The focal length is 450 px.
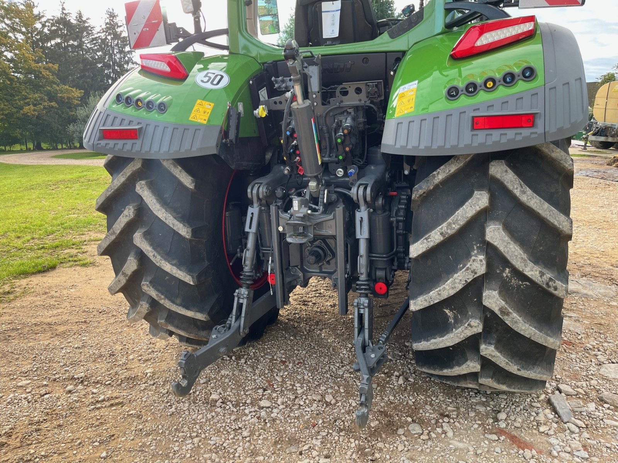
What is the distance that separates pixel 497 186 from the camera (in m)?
1.86

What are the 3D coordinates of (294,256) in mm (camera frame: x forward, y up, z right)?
(2578, -145, -85)

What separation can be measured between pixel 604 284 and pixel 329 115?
124 inches

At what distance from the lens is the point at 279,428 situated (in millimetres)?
2295

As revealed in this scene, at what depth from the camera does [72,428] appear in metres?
2.38

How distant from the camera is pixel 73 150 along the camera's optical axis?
29.1 m

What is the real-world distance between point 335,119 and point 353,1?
2.51ft

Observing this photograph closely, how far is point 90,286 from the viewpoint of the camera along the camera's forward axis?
15.0 feet

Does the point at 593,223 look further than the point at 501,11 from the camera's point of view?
Yes

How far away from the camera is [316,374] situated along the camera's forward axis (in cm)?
273

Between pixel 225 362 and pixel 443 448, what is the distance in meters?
1.41

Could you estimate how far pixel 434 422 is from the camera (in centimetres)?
227

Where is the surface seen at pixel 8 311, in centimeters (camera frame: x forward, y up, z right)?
(402, -71, -268)

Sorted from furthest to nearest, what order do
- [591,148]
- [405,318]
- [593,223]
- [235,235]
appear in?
[591,148] > [593,223] > [405,318] > [235,235]

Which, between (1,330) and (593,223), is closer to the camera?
(1,330)

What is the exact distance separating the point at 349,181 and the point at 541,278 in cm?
107

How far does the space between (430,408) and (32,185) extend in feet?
42.1

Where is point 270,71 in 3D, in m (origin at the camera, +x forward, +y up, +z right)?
(2.75, 0.98, -0.23)

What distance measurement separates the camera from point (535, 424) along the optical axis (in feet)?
7.29

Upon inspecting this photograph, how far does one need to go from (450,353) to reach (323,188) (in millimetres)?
1038

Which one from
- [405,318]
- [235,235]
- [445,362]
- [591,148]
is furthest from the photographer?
[591,148]

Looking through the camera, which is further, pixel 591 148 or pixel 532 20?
pixel 591 148

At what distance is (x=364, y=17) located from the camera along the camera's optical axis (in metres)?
2.72
